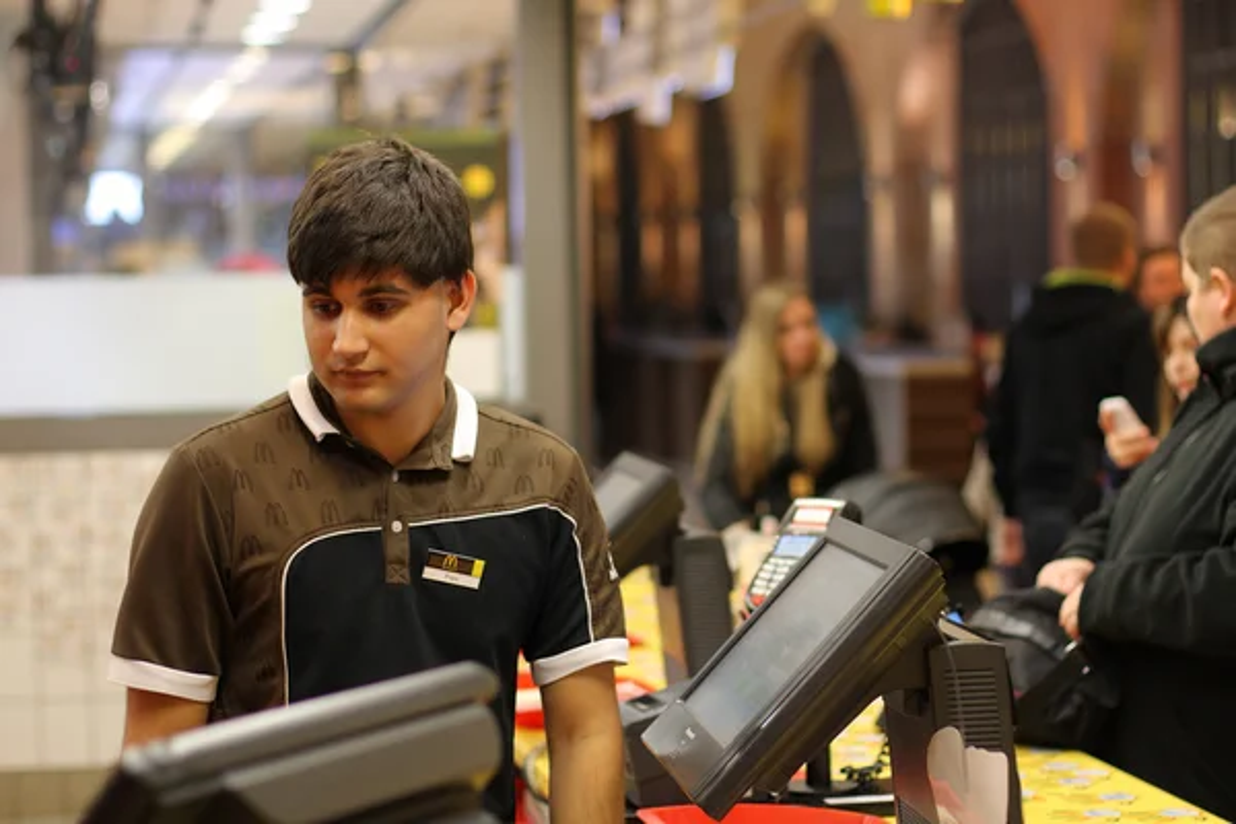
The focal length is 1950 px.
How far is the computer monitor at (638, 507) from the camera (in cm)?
342.0
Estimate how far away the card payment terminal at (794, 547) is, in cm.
285.9
